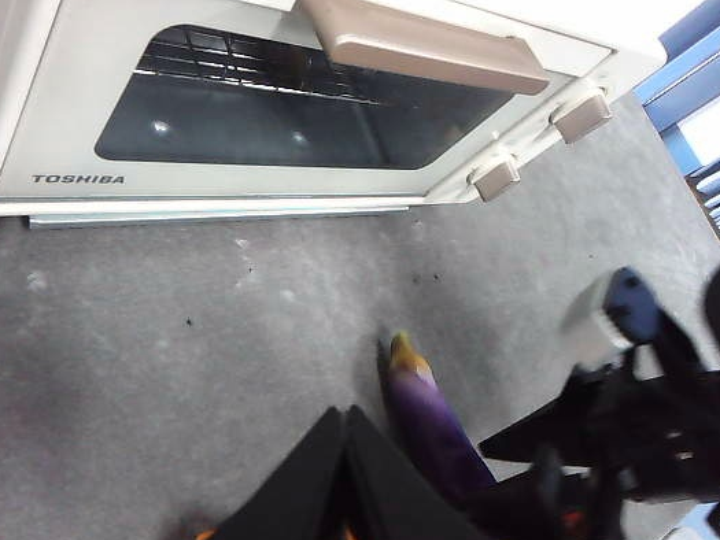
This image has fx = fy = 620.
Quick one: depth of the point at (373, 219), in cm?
Its depth is about 48.2cm.
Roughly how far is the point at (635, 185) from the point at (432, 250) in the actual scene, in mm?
Estimated: 445mm.
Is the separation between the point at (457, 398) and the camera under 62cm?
Yes
